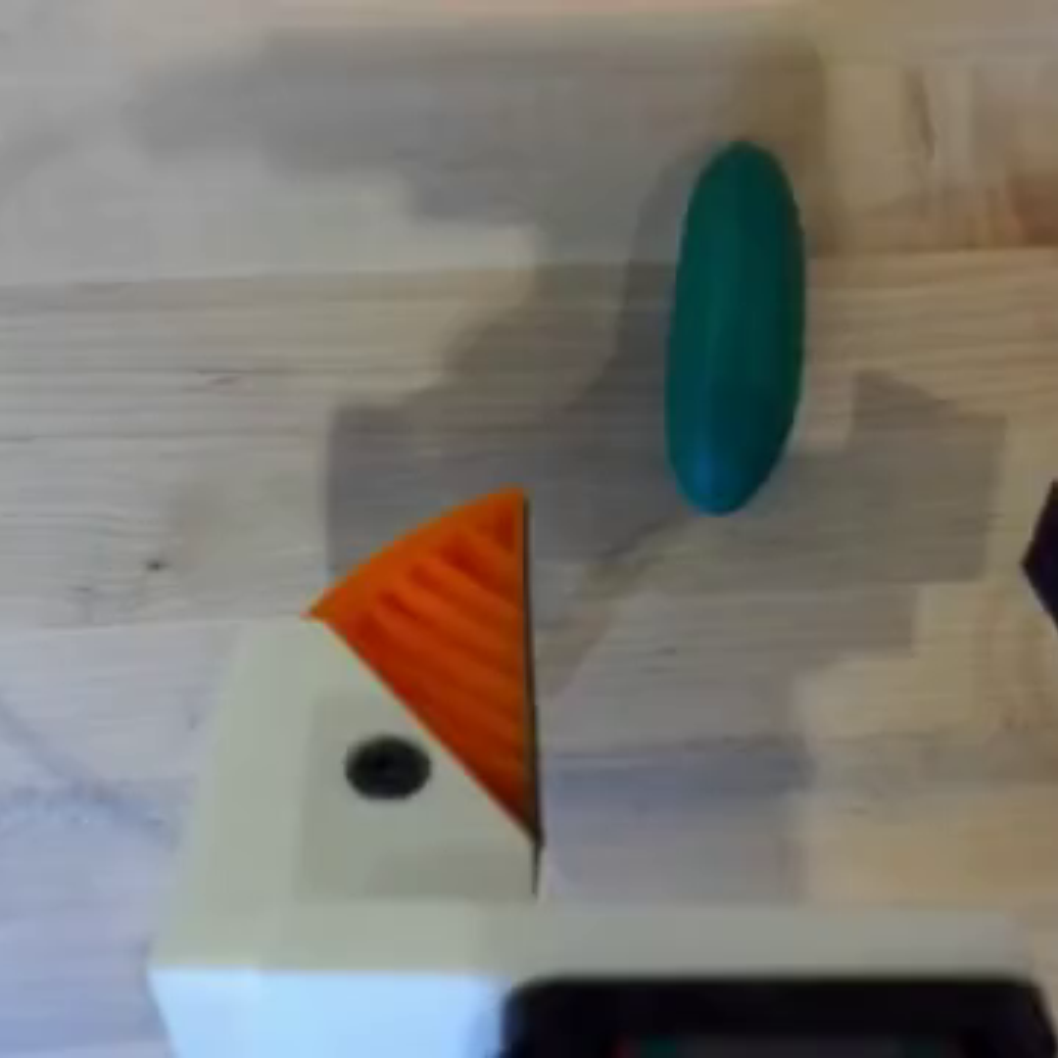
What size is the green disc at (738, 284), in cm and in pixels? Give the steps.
Actual size: about 7.7 cm
Opposite edges: (727, 513), (745, 144)
Apparent size = sqrt((745 - 727)^2 + (513 - 144)^2) = 369 px
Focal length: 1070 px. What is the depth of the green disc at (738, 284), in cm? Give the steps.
Distance = focal length * actual size / apparent size = 1070 * 7.7 / 369 = 22.3 cm
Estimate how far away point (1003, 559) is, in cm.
27.6
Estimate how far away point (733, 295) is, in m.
0.215
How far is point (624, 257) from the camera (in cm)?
24.9
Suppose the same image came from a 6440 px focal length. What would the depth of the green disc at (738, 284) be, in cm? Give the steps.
Distance = focal length * actual size / apparent size = 6440 * 7.7 / 369 = 134.4 cm
